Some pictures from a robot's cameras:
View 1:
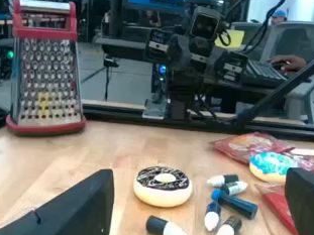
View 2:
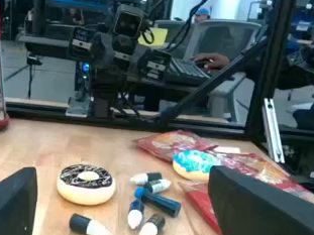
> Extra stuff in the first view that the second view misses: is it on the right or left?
left
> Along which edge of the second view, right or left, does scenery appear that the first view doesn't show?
right
